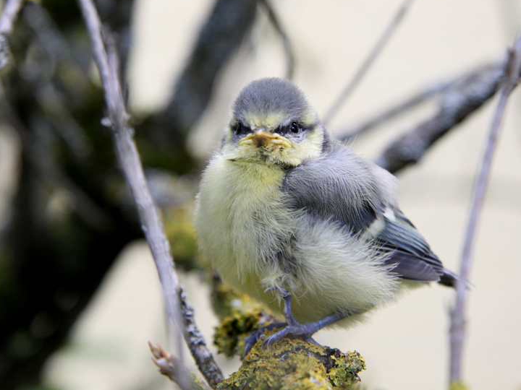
[request] How wide is the fledgling blue tit, so I know how far to open the claw?
(A) 46.4 cm
(B) 5.7 cm
(C) 11.5 cm
(D) 23.1 cm
[reply] B
